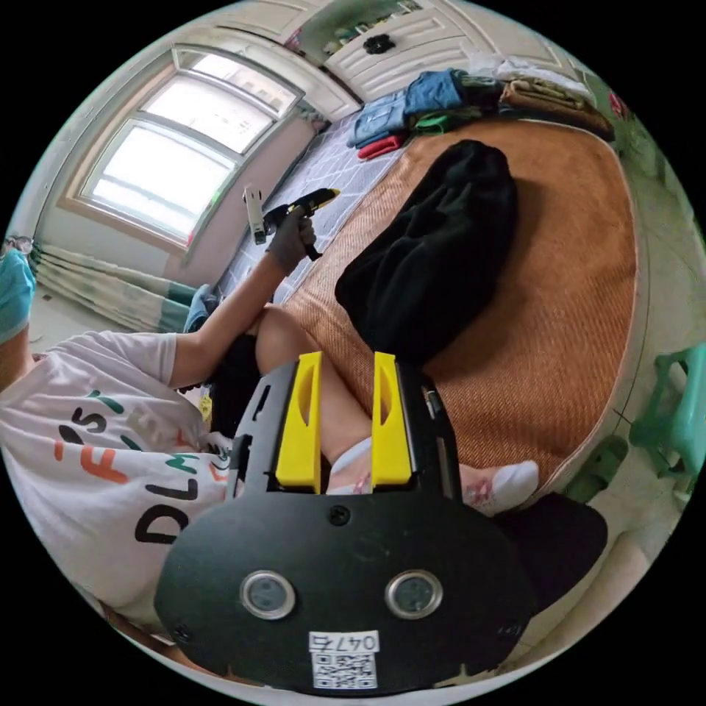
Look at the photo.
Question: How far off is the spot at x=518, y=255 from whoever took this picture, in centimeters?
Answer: 20.1 cm

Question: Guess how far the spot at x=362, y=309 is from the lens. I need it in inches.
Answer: 11.6 in

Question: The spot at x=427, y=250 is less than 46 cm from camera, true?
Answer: Yes

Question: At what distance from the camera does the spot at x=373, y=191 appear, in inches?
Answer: 17.9 in

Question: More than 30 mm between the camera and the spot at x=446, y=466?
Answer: Yes

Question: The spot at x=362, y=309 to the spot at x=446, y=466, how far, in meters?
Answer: 0.256 m

